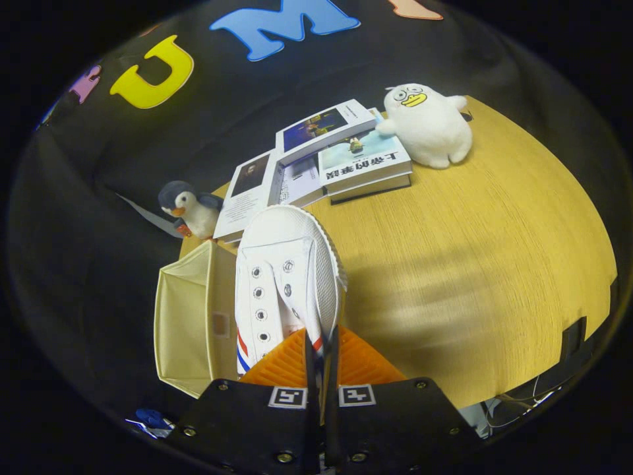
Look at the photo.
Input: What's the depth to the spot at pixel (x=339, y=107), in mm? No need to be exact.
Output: 461
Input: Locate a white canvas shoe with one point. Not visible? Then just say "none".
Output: (x=283, y=277)
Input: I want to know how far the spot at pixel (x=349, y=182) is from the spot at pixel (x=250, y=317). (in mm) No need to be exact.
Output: 307
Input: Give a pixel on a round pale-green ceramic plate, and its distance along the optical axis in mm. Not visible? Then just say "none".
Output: none
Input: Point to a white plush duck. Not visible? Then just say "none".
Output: (x=428, y=124)
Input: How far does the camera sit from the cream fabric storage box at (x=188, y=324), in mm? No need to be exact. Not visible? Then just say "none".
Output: 358
